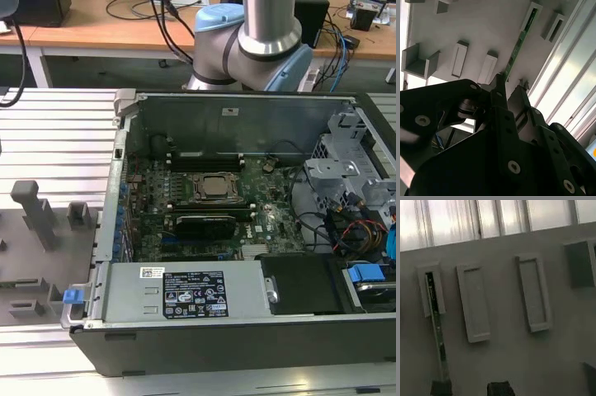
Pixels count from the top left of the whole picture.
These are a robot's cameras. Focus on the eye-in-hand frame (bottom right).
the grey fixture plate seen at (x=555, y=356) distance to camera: 28.6 cm
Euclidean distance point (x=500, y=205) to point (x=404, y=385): 15.9 cm
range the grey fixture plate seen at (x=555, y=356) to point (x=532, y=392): 3.3 cm
